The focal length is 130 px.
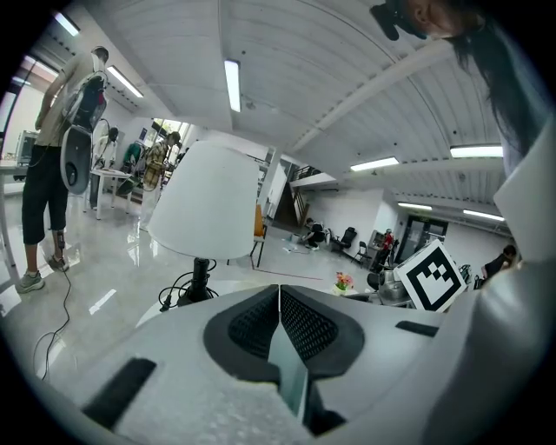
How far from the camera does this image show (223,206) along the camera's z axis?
0.178 meters

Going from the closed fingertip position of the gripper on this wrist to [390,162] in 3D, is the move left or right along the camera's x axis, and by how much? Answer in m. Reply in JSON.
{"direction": "right", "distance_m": 2.133}

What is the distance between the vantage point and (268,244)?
10.618ft

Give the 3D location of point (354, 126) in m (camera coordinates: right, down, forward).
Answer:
(1.458, -1.822, 1.964)

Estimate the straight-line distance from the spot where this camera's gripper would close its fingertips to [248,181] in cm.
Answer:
16.8

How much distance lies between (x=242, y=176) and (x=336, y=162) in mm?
4398

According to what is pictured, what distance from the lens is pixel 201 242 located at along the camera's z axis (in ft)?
0.524

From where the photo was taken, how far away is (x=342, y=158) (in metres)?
3.371

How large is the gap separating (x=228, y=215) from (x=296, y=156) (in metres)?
4.315

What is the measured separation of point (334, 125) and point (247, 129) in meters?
2.488

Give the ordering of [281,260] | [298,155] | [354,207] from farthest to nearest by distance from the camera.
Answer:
[354,207]
[298,155]
[281,260]

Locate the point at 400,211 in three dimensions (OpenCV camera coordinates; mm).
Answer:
(5089, -441, 4326)

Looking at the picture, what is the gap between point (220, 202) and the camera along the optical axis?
174 millimetres

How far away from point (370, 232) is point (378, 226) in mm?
401

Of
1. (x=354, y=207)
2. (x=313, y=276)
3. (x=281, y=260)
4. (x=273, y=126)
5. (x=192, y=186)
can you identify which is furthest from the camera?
(x=354, y=207)

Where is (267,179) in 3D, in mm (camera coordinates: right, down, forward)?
(-316, -1232, 3677)

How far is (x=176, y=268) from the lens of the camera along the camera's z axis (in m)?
1.229

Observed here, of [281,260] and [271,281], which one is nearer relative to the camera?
[271,281]

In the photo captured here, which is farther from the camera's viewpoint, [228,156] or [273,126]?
[273,126]

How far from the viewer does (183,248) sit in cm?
15.1

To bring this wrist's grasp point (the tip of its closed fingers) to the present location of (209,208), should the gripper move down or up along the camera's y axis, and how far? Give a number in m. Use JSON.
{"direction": "up", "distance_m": 0.072}

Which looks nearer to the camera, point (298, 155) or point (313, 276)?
point (313, 276)

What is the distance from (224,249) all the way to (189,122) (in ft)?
15.759

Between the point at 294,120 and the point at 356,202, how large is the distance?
3919 mm

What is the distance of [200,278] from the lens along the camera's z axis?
255 millimetres

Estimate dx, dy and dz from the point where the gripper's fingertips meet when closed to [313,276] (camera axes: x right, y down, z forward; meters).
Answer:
(0.610, 0.912, 2.070)

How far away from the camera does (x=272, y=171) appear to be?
3682mm
